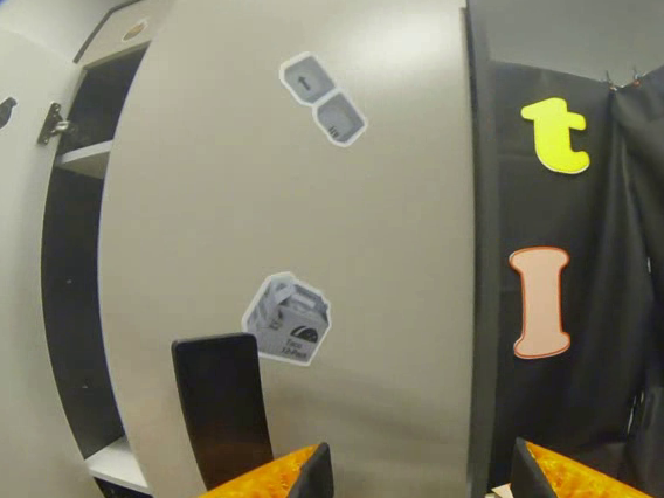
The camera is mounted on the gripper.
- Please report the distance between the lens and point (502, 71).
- 91.3 cm.
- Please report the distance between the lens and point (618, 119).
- 83.1 cm.
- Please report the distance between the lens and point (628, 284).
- 74.1 cm.
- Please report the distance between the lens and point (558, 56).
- 92.2 cm.
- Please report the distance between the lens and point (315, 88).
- 26.3 cm.
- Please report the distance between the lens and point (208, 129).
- 25.6 cm.
